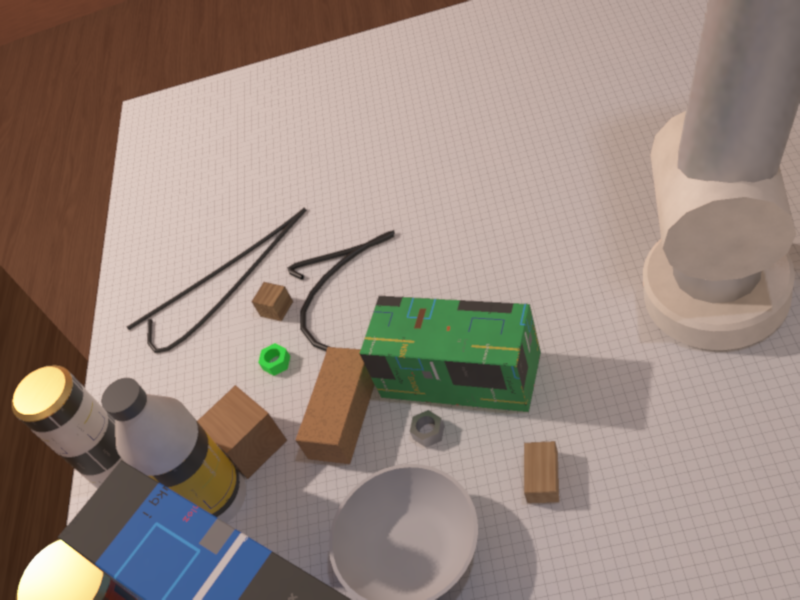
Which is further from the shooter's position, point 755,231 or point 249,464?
point 249,464

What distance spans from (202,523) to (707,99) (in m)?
0.421

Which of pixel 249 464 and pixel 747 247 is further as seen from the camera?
pixel 249 464

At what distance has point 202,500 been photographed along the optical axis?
2.428ft

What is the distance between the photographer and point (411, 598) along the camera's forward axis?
0.681 metres

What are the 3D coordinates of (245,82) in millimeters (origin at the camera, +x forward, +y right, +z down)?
(1166, -198, -279)

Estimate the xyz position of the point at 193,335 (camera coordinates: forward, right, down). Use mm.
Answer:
(919, -209, 36)

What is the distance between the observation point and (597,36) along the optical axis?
3.438 ft

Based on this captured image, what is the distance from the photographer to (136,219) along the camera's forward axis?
105.3cm

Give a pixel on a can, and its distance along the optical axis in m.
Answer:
(68, 421), 0.741 m

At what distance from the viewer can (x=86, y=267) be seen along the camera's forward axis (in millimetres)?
2230

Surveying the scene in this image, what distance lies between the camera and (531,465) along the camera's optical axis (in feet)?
2.351

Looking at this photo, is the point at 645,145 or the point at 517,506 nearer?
the point at 517,506

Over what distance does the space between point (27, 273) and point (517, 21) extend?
5.281 feet

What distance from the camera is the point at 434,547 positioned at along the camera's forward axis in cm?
71.1

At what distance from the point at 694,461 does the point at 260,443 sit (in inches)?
14.11

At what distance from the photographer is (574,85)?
1006mm

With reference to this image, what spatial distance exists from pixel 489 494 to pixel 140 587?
0.991ft
